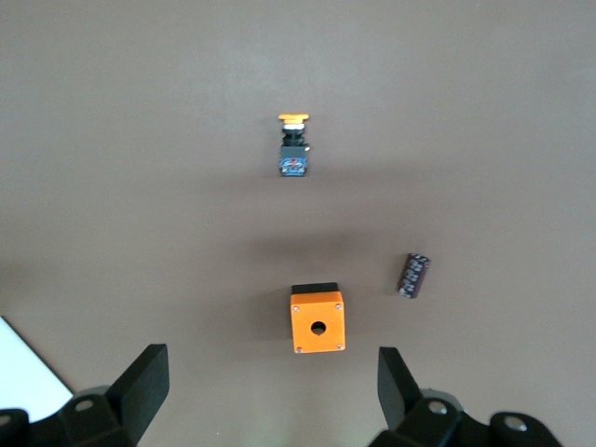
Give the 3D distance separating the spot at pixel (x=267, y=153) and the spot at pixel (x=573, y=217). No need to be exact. The 3D distance between the spot at pixel (x=267, y=153) and the spot at pixel (x=573, y=217) comes to 460 millimeters.
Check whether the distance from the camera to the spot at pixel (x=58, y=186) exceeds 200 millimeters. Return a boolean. true
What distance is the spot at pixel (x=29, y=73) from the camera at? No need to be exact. The picture puts the spot at pixel (x=29, y=73) at a depth of 460 millimeters.
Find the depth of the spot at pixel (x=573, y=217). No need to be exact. The camera's distance to the spot at pixel (x=573, y=217) comes out to 530 millimeters.
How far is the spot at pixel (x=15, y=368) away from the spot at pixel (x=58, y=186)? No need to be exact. The Euclidean distance from the spot at pixel (x=15, y=368) to the spot at pixel (x=58, y=186) measures 291 millimeters.
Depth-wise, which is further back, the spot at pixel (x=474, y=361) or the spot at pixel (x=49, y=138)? Of the spot at pixel (x=474, y=361) and the spot at pixel (x=49, y=138), the one sitting further away is the spot at pixel (x=474, y=361).
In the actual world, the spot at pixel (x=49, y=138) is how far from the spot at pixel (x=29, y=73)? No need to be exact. The Euclidean distance from the spot at pixel (x=49, y=138) to the spot at pixel (x=29, y=73) measures 82 millimeters.
